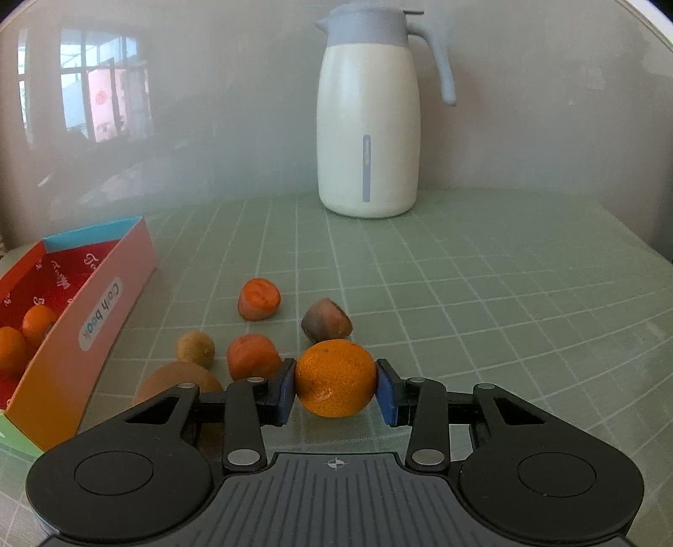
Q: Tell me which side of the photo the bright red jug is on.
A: The jug is white, not red; it's right of centre.
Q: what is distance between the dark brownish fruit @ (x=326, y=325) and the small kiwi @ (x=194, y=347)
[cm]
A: 8.4
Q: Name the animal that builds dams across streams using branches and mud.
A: The beaver.
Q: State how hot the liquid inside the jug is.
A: Can't tell from a photo.
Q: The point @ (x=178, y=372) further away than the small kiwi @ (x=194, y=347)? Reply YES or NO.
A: NO
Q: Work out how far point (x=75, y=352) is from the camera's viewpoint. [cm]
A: 15.2
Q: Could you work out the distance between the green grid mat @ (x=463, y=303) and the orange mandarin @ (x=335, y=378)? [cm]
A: 16.2
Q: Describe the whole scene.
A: A black gripper holds a round orange fruit above a green tabletop marked with pale grid lines. Several small brown and orange items lie behind it, and an open cardboard box with orange fruit inside sits on the left. A white jug with a grey lid and handle stands at the back near a shiny pale wall.
